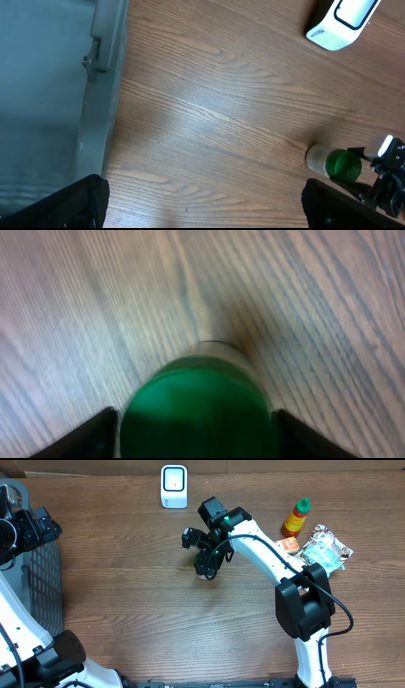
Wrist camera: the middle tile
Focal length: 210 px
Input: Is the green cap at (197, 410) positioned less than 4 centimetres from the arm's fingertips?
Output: Yes.
